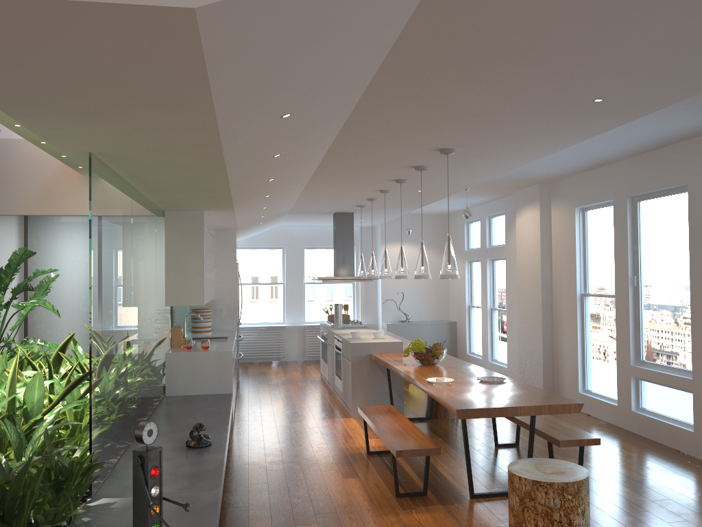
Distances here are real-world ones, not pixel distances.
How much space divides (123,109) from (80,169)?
4.18 m

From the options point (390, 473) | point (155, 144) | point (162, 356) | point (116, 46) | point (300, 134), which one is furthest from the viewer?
point (162, 356)

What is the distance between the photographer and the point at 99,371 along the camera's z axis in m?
3.50

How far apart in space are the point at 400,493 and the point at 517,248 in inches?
187

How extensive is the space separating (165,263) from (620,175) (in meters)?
4.72

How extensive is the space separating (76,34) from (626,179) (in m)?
5.59

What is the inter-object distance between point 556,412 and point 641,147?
2853 mm

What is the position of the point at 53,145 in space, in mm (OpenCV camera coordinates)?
(-1555, -619, 3181)

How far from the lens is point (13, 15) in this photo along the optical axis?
162 cm

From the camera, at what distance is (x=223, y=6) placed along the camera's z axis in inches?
64.6

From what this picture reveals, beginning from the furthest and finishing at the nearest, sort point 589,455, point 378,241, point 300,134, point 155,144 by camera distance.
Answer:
point 378,241 > point 589,455 > point 300,134 > point 155,144

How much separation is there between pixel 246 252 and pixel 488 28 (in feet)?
31.2

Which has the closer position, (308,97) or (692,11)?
(692,11)

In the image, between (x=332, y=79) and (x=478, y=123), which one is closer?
(x=332, y=79)

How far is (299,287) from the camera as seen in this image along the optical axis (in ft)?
37.9

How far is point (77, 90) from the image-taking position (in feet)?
7.44

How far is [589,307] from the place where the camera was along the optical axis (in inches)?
272

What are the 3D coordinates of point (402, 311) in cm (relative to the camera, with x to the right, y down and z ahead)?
(93, 87, 1108)

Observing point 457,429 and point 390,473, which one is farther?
point 457,429

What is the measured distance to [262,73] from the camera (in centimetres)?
230

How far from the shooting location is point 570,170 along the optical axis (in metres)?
6.69

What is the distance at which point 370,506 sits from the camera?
413cm

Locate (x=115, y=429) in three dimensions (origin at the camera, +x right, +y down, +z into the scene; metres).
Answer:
(-1.52, 1.07, 3.91)
